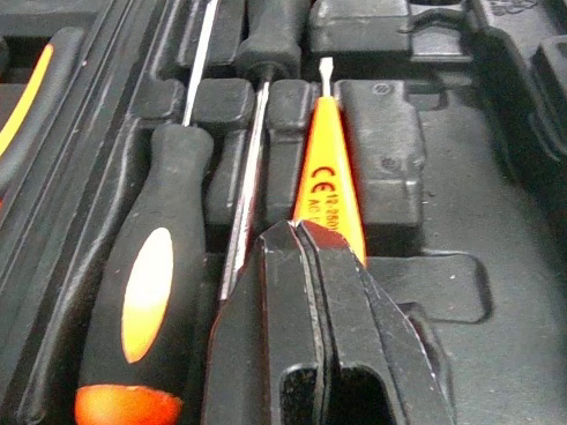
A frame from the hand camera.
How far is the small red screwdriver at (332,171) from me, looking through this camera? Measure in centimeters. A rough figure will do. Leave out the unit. 12
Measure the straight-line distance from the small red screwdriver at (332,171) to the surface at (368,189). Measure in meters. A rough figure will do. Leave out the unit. 0.01
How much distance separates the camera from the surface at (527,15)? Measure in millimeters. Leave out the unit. 150
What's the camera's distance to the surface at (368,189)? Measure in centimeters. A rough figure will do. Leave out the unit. 12
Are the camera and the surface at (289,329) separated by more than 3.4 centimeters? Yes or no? yes
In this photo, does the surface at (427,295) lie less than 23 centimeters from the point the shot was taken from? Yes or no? yes
